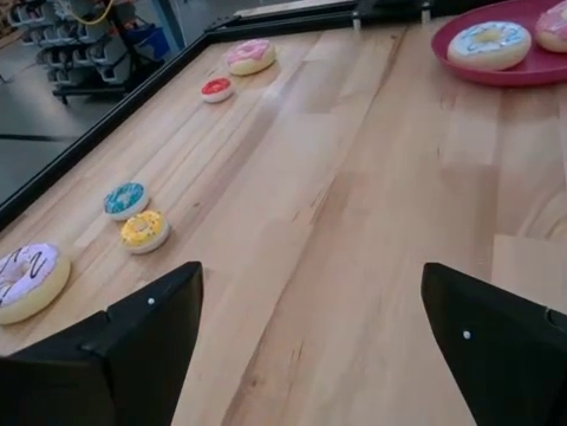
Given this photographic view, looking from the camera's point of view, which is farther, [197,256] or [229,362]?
[197,256]

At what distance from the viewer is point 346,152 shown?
392 mm

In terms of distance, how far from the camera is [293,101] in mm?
500

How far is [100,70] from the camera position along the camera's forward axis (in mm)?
3012

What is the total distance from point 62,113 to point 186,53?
3131 mm

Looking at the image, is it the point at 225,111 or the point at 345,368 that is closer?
the point at 345,368

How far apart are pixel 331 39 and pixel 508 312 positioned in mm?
621

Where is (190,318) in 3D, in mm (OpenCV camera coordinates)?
(-23, 26, 94)

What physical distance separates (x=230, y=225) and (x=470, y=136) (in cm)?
23.9

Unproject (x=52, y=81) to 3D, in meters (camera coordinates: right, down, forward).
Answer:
(-2.056, -1.171, 3.374)

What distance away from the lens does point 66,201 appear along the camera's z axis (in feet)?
1.524

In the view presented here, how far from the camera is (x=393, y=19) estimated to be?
1.961 ft

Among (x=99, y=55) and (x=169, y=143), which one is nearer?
(x=169, y=143)

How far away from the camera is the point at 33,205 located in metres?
0.480

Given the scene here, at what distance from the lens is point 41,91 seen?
12.562 feet

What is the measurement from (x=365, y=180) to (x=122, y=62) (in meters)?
3.189

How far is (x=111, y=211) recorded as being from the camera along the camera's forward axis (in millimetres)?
396

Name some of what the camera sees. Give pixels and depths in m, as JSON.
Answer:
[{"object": "white-iced donut", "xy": [489, 44], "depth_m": 0.412}]
